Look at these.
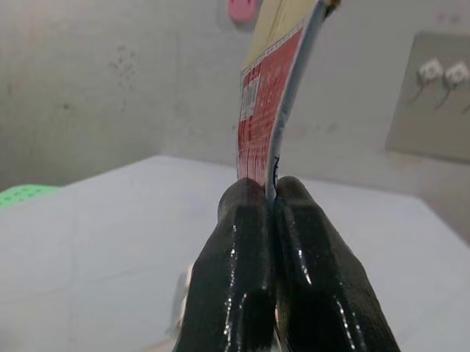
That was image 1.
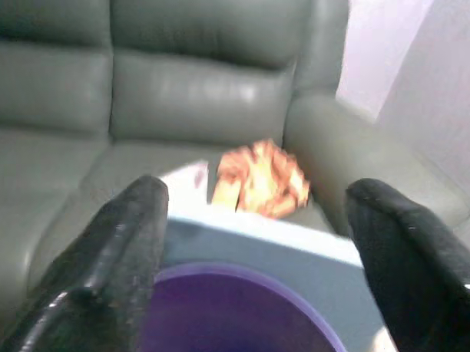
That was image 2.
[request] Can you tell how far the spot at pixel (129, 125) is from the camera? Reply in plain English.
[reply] It's about 88.7 cm away.
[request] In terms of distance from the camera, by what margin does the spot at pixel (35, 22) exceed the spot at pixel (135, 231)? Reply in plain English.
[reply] The spot at pixel (35, 22) is farther by 76.2 cm.
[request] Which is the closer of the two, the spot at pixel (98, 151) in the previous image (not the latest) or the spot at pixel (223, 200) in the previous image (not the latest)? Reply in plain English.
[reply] Pretty sure it's the spot at pixel (223, 200) in the previous image (not the latest).
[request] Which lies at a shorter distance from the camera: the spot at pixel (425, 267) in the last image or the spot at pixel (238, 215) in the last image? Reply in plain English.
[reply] The closer one is the spot at pixel (425, 267) in the last image.
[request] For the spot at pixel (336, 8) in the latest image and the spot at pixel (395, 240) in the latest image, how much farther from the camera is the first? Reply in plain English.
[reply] About 86.1 cm further away.
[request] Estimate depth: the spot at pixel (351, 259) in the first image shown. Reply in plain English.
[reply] The spot at pixel (351, 259) in the first image shown sits about 6.4 cm away.
